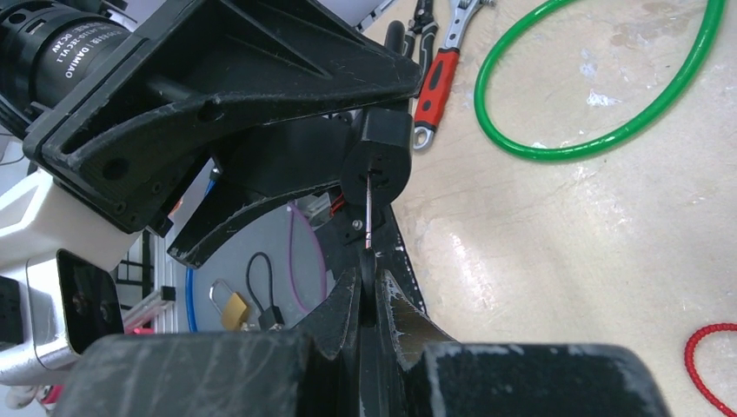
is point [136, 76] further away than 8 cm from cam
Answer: yep
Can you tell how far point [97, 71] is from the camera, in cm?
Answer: approx. 11 cm
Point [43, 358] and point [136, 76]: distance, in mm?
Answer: approx. 93 mm
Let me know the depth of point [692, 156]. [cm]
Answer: approx. 30 cm
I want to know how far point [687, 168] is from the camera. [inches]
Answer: approx. 12 in
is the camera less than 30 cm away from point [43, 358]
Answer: yep
